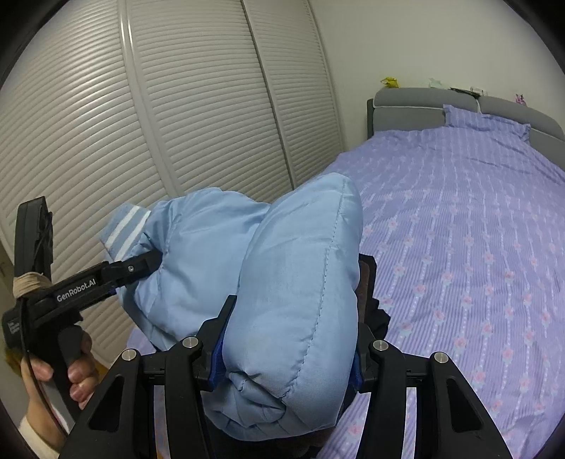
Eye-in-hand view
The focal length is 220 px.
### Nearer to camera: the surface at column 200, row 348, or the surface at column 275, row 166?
The surface at column 200, row 348, by the look of it.

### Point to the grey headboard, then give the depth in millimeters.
column 405, row 102, 1175 mm

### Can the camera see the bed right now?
yes

